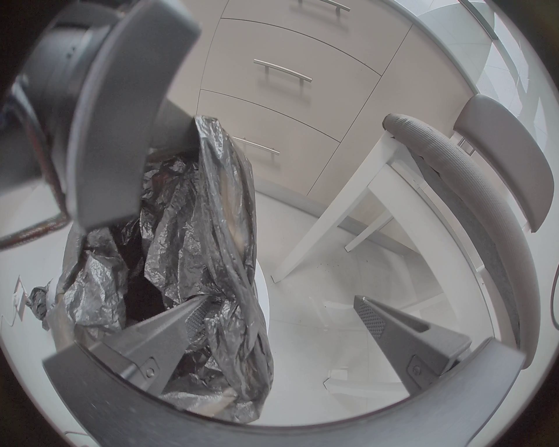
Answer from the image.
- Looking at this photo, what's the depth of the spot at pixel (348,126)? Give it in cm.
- around 35.4 centimetres
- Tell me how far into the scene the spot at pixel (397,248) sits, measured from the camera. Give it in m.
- around 0.751 metres
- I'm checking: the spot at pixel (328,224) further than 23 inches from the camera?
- no
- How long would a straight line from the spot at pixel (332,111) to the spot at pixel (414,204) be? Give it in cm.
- around 34.9 centimetres
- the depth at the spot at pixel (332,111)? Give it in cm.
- around 33.5 centimetres
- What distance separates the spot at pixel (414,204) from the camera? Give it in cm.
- around 13.0 centimetres
